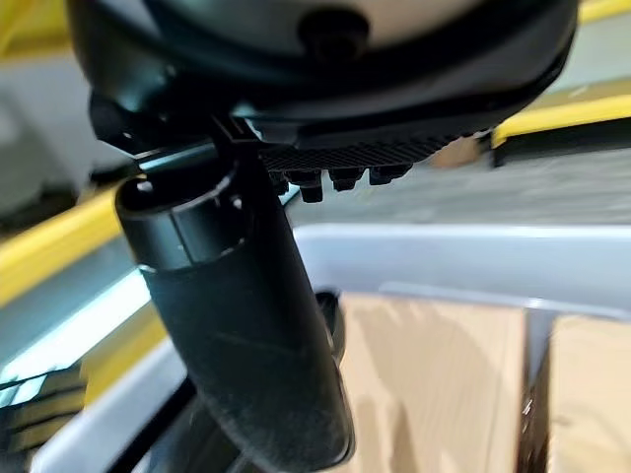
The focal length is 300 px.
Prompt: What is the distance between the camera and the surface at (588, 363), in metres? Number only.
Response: 0.230

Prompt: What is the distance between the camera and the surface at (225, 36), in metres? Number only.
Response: 0.041

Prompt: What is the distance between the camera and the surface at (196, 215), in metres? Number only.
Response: 0.053

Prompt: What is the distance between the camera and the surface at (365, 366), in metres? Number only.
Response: 0.274

